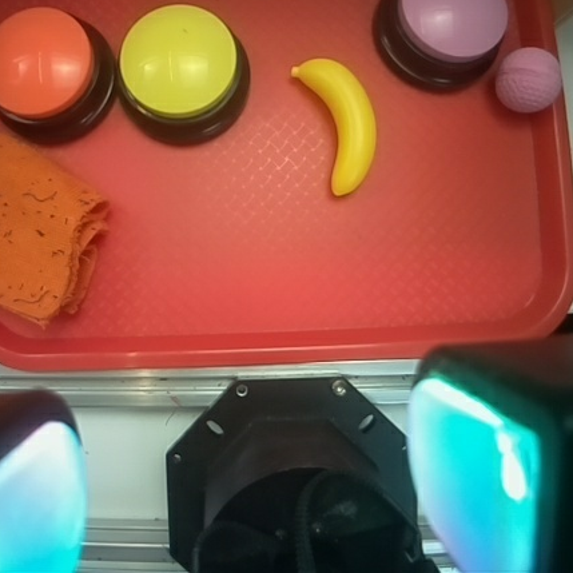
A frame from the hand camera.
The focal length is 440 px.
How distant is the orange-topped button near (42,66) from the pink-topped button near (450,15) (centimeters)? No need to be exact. 25 cm
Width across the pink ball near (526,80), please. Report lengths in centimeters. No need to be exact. 4 cm
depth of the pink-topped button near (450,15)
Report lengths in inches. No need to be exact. 10 in
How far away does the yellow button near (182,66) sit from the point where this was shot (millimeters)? 252 mm
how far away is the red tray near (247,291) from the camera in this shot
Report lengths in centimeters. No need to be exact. 29 cm
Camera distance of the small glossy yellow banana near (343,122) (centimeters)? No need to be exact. 27 cm
